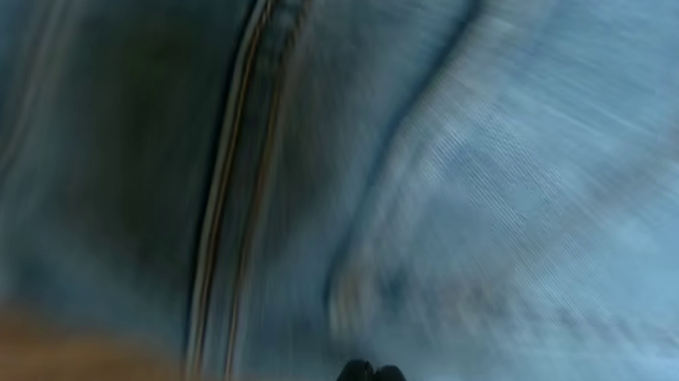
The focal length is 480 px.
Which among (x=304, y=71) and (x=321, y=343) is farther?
(x=321, y=343)

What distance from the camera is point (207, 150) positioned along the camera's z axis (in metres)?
0.130

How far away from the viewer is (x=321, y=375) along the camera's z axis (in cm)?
14.8

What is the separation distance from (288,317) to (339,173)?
47mm

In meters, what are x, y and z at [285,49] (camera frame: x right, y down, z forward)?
(-0.013, -0.035, 0.123)

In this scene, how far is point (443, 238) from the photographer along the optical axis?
0.448 feet

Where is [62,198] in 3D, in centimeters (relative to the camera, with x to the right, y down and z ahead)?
(-7.4, 0.2, 13.4)

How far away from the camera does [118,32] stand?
12.2 cm

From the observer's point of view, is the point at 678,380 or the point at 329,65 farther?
the point at 678,380

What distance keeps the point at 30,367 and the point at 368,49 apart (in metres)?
0.135

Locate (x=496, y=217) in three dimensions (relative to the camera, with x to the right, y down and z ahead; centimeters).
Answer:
(4.5, 0.8, 13.5)

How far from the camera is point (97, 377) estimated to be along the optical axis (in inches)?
5.76

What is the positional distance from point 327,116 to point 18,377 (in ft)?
0.396

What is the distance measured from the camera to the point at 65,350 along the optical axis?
0.471 feet

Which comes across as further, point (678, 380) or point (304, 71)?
point (678, 380)

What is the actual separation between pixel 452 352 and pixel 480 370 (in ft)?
0.039

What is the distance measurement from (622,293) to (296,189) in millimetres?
105

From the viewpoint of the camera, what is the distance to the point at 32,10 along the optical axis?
12.1 cm

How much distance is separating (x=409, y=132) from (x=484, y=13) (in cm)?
3.5

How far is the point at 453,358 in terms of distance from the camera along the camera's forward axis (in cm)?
14.6

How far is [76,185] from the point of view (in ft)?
0.435
